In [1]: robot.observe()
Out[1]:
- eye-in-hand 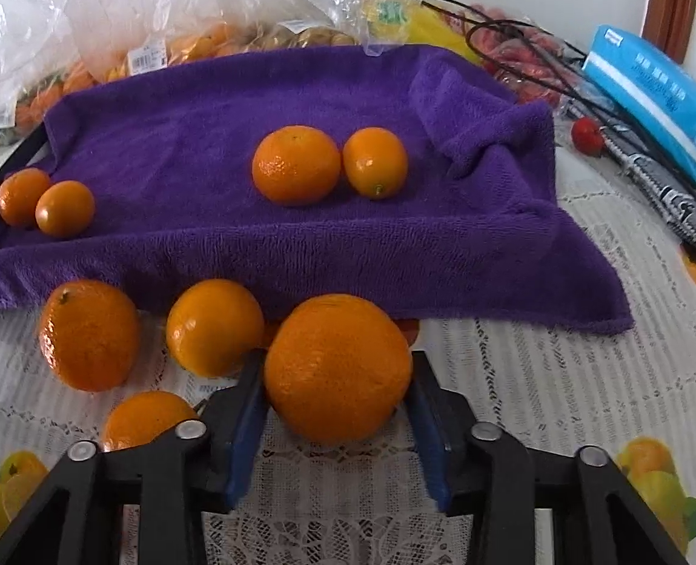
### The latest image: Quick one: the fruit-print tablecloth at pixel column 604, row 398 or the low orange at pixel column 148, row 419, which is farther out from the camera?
The fruit-print tablecloth.

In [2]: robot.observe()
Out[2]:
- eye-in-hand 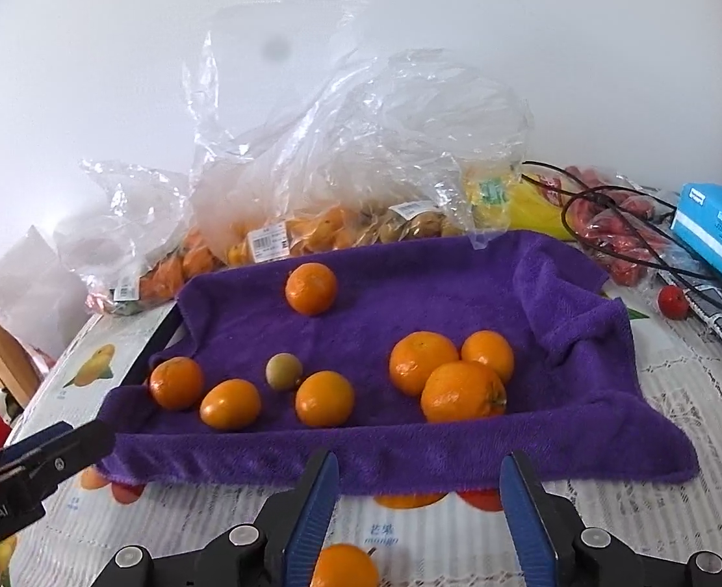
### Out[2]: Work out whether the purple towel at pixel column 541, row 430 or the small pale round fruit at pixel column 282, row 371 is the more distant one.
The small pale round fruit.

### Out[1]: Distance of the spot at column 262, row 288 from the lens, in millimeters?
129 mm.

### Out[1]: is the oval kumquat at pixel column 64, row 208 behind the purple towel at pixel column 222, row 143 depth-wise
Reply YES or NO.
NO.

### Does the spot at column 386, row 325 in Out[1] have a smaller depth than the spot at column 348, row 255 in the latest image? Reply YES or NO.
YES.

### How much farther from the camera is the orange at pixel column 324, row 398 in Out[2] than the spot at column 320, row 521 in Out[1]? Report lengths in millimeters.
120 mm.

